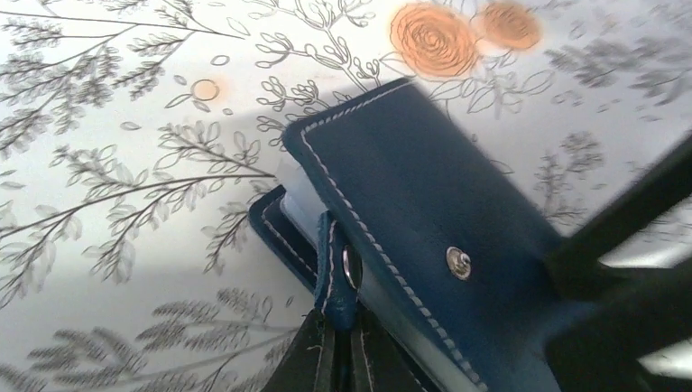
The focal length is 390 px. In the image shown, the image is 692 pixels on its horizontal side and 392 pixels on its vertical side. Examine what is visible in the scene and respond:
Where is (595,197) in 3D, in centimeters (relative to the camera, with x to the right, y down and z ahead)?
(9.8, 0.0, 15.5)

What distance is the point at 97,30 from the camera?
0.136 meters

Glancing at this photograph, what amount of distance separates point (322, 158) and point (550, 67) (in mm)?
137

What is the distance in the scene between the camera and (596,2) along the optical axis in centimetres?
19.4

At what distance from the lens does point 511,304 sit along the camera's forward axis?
10.5 cm

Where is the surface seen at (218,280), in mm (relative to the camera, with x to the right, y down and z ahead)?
(-39, 25, 117)

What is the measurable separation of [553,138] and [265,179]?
0.117 metres

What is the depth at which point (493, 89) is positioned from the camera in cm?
16.3

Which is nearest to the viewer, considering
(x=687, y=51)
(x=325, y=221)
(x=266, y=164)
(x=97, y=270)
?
(x=325, y=221)

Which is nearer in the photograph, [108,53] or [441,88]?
[108,53]

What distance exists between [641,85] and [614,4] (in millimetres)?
48

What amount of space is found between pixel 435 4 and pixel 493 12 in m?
0.028

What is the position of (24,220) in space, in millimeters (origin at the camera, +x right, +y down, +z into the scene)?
(-95, 7, 112)

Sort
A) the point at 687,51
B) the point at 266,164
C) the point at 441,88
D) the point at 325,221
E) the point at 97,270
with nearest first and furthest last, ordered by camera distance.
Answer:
1. the point at 325,221
2. the point at 97,270
3. the point at 266,164
4. the point at 441,88
5. the point at 687,51

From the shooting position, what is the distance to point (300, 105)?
5.62 inches

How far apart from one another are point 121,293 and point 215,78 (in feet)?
0.256

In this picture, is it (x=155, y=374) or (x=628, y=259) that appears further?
(x=628, y=259)

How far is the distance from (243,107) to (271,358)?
8.4 cm

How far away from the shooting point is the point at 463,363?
8.4cm

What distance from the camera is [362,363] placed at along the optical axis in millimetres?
69

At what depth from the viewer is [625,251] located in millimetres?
149

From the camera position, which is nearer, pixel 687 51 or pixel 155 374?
pixel 155 374

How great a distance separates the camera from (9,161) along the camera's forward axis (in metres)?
0.116
